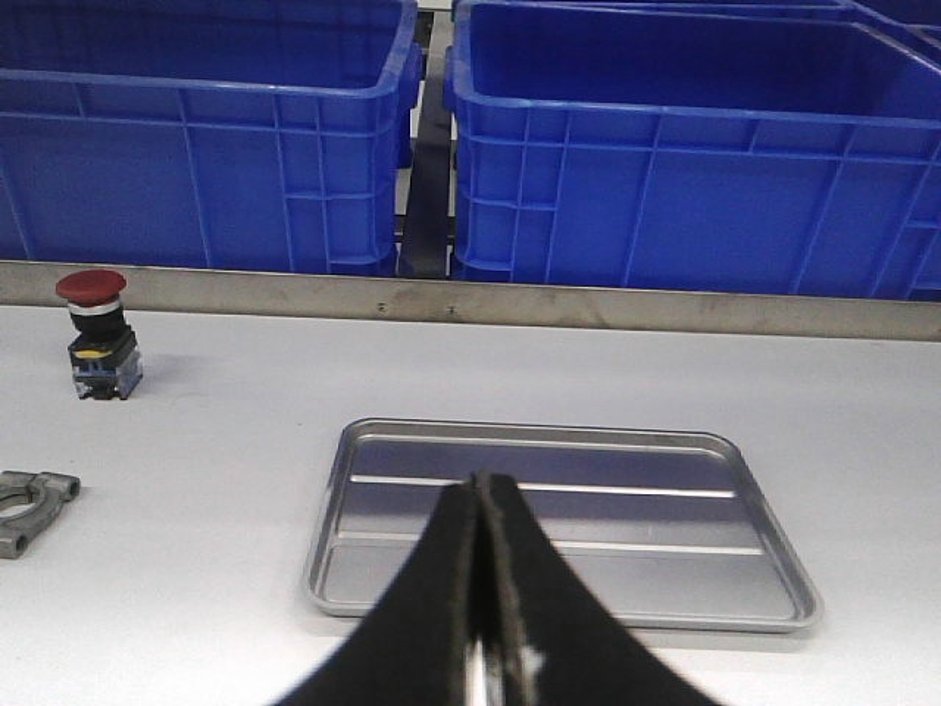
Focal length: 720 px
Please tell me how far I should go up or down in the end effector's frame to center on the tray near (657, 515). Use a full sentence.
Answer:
The up/down move of the end effector in its own frame that lines it up with the tray near (657, 515) is 0.156 metres down.
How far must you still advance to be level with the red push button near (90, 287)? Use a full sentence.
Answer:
Measured along the approach axis, the fingertips are short of the red push button near (90, 287) by 0.319 metres.
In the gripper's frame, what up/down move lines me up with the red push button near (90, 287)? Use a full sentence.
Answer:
For the arm to point straight at the red push button near (90, 287), its up/down shift in the gripper's frame is 0.055 metres down.
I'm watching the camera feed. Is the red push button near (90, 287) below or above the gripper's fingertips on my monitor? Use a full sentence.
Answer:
The red push button near (90, 287) appears above the gripper's fingertips in the picture.
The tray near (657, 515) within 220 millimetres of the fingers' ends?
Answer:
No.
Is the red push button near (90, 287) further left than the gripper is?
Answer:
Yes.
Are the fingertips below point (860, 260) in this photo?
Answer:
Yes.
